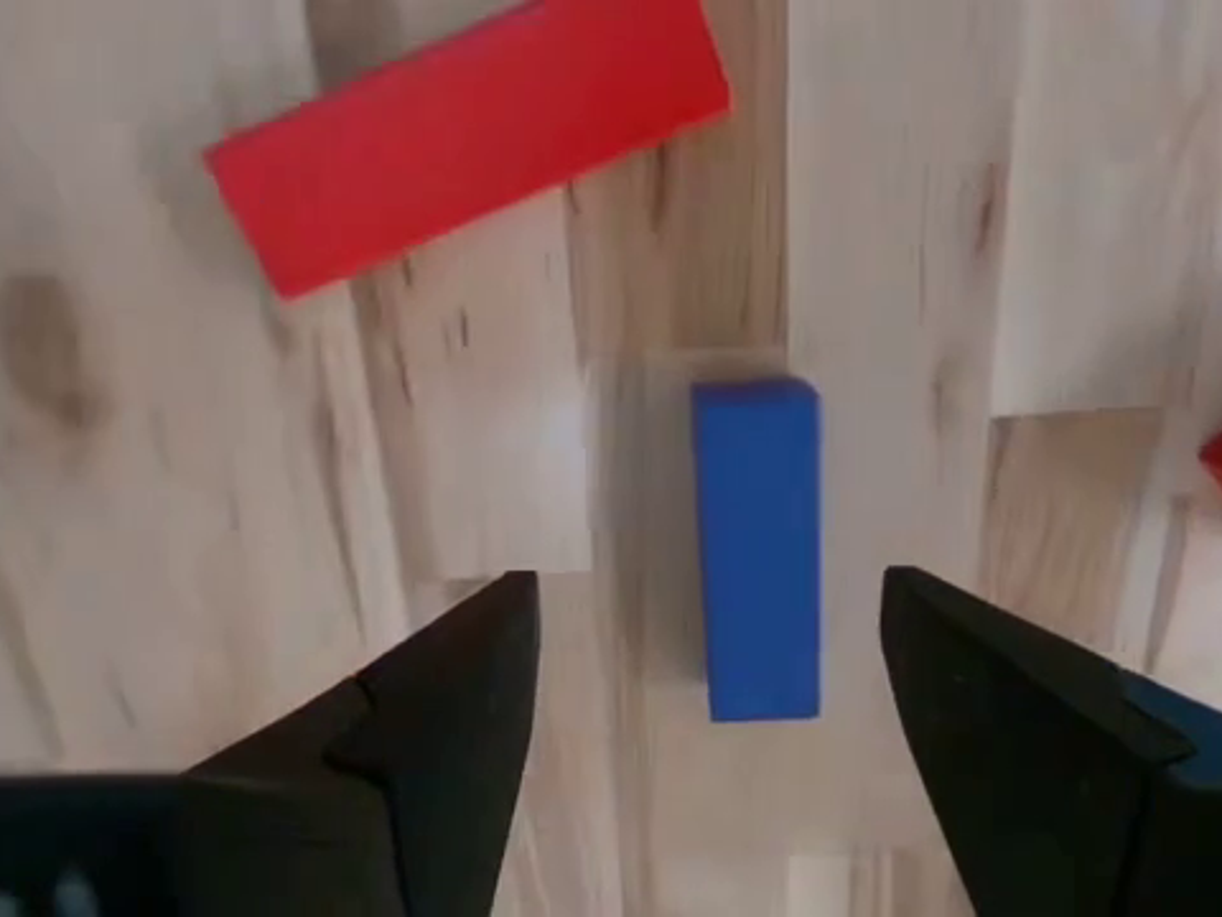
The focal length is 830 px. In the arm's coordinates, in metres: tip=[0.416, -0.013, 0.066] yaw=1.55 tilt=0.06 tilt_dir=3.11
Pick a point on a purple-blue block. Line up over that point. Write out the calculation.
Purple-blue block: at (754, 546)
Where the gripper would land: (695, 465)
Gap right in the picture ≈ 0.012 m
Gap up in the picture ≈ -0.018 m
Picture right, in the arm's axes = (cos(yaw), sin(yaw)) = (cos(1.55), sin(1.55)) = (0.021, 1.000)
Picture up, in the arm's axes = (-sin(yaw), cos(yaw)) = (-1.000, 0.021)
Move = gap right × picture right + gap up × picture up = 0.012 × (0.021, 1.000) + (-0.018) × (-1.000, 0.021) = (0.018, 0.012) m
Goal = tip + move = (0.416, -0.013) + (0.018, 0.012) = (0.434, -0.001) m
Distance to move = √(0.018² + 0.012²) = 0.022 m
Lined up to begin with (within 0.02 m)? 0.022 ≥ 0.02, so no
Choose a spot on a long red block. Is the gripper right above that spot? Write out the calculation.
Long red block: at (469, 133)
Where the gripper would land: (695, 465)
Gap right in the picture ≈ -0.041 m
Gap up in the picture ≈ 0.062 m
Picture right, in the arm's axes = (cos(yaw), sin(yaw)) = (cos(1.55), sin(1.55)) = (0.021, 1.000)
Picture up, in the arm's axes = (-sin(yaw), cos(yaw)) = (-1.000, 0.021)
Move = gap right × picture right + gap up × picture up = -0.041 × (0.021, 1.000) + 0.062 × (-1.000, 0.021) = (-0.063, -0.040) m
Goal = tip + move = (0.416, -0.013) + (-0.063, -0.040) = (0.353, -0.053) m
Distance to move = √((-0.063)² + (-0.040)²) = 0.075 m
Lined up (within 0.02 m)? 0.075 ≥ 0.02, so no
